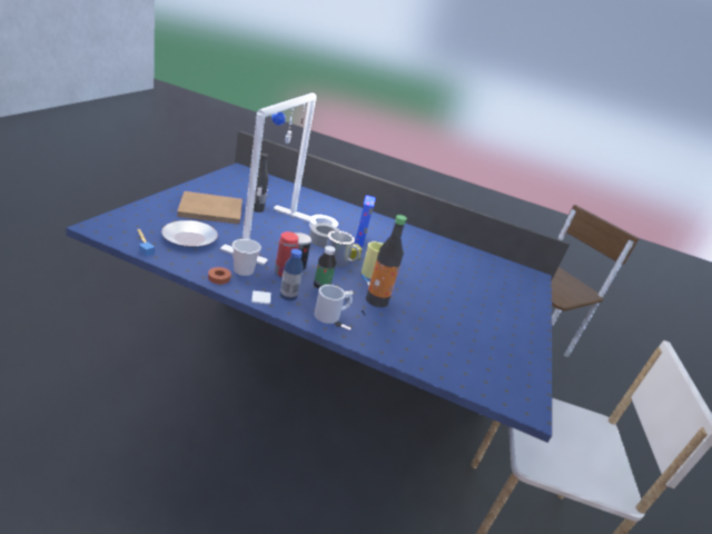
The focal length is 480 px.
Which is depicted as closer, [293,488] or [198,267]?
[198,267]

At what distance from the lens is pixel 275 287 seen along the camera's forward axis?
148.1cm

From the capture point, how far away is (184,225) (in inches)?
65.25

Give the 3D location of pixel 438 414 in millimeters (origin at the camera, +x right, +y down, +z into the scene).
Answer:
(400, 711, 2300)

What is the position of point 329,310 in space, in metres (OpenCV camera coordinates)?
(-0.075, 0.125, 1.362)

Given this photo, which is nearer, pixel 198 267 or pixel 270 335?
pixel 198 267

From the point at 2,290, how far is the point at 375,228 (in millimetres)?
1889

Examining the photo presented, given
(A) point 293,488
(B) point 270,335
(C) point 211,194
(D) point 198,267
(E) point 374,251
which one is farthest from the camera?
(B) point 270,335

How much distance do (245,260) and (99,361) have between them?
112.4 cm

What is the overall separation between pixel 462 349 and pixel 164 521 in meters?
1.15

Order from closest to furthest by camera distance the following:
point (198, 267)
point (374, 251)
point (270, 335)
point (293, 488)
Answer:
point (198, 267), point (374, 251), point (293, 488), point (270, 335)

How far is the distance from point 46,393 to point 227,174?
117.2 centimetres

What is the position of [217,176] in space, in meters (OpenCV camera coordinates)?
(-0.620, -0.406, 2.135)

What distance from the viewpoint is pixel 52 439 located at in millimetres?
1752

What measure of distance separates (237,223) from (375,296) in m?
0.63

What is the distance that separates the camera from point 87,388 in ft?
6.49

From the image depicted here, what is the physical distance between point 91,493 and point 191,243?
3.012ft

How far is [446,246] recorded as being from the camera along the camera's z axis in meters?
2.03

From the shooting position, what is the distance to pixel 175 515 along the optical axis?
161.6 cm

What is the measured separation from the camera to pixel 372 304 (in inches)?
59.51

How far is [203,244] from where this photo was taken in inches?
62.57

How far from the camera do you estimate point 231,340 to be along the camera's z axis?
7.950 ft

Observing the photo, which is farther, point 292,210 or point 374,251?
point 292,210
